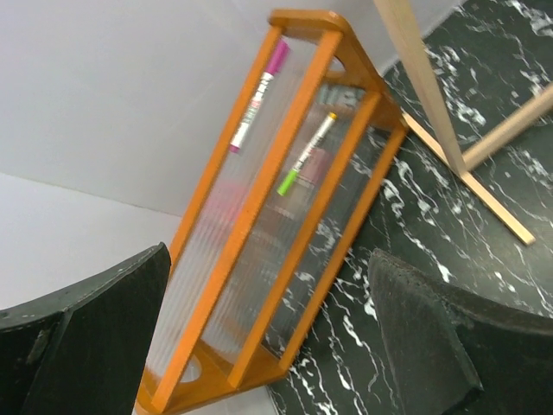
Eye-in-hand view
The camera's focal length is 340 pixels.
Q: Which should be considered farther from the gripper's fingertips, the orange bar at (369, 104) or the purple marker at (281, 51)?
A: The orange bar.
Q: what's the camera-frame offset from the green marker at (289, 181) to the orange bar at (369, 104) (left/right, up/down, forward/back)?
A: Right 108 mm; up 102 mm; back 44 mm.
